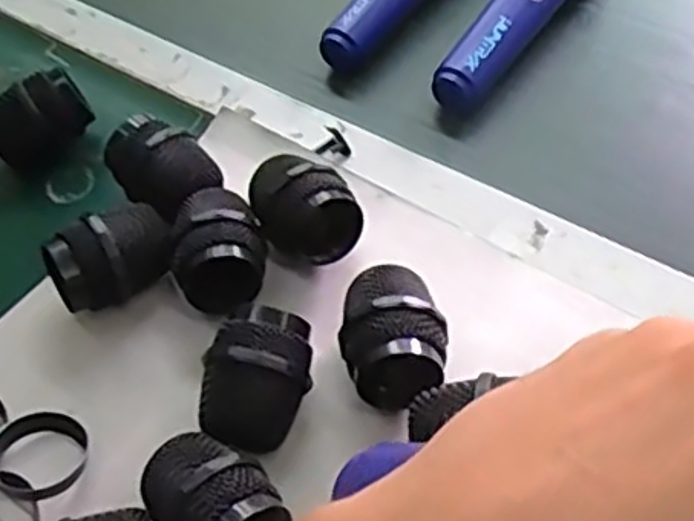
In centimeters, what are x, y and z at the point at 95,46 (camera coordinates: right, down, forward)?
(-17.4, -14.9, 59.7)

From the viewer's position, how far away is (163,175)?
18.02 inches

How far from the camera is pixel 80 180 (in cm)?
52.3

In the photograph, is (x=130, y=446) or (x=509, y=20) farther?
(x=509, y=20)

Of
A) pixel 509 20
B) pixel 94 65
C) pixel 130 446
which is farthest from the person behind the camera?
pixel 94 65

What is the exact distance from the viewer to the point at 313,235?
17.25 inches

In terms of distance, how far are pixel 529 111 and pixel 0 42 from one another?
377 millimetres

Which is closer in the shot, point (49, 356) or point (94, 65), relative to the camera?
point (49, 356)

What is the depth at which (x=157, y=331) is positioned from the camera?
0.453 meters

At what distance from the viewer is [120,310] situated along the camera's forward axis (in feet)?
1.508

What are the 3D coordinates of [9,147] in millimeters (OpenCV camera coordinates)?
(-199, -67, 512)

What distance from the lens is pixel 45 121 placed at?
0.514 metres

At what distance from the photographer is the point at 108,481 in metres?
0.409

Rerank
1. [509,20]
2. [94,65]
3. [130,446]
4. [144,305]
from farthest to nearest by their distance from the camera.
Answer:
[94,65], [509,20], [144,305], [130,446]

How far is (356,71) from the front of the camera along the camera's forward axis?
22.21 inches

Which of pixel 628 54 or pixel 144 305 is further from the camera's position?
pixel 628 54

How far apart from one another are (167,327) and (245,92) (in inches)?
7.01

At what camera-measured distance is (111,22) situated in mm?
621

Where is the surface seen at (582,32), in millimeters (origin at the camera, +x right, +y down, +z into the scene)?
(156, -152, 575)

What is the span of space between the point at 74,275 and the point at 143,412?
7.6cm

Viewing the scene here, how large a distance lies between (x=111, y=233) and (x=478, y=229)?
0.189m

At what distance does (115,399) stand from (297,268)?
0.112 metres

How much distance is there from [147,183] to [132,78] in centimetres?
14.9
